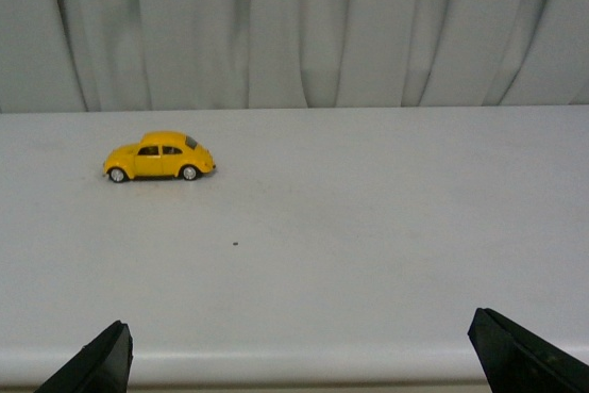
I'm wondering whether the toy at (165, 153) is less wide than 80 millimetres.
Yes
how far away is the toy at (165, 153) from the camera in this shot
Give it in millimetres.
479 millimetres
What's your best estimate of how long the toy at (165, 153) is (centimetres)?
12.1 centimetres
